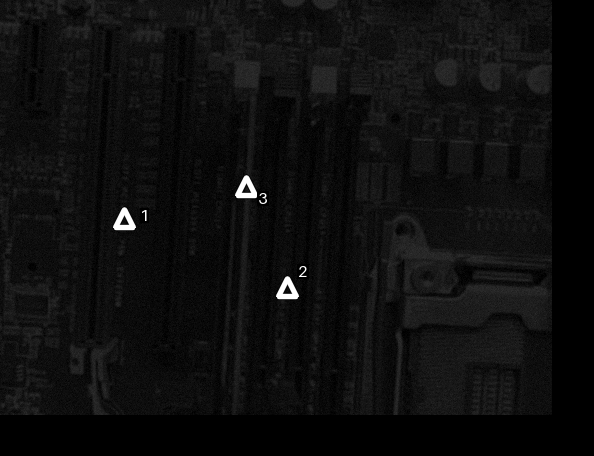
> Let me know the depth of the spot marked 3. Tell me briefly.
Somewhere near 7 inches.
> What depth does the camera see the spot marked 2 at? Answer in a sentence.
It's 8 inches away.
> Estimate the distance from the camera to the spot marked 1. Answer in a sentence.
I'd say 8 inches.
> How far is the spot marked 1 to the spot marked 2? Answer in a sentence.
It's about 2 inches.
